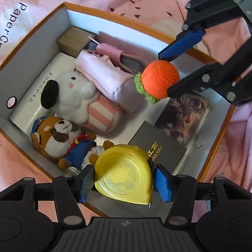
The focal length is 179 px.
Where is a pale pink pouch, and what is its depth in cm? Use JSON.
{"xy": [105, 76], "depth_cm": 21.6}
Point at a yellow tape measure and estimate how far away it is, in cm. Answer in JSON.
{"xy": [123, 178], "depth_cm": 14.4}
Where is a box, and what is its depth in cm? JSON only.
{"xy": [38, 31], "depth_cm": 23.0}
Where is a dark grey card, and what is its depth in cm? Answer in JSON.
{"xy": [155, 147], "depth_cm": 24.5}
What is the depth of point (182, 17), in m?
0.332
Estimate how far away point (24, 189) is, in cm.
8.2
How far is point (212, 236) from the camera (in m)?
0.046
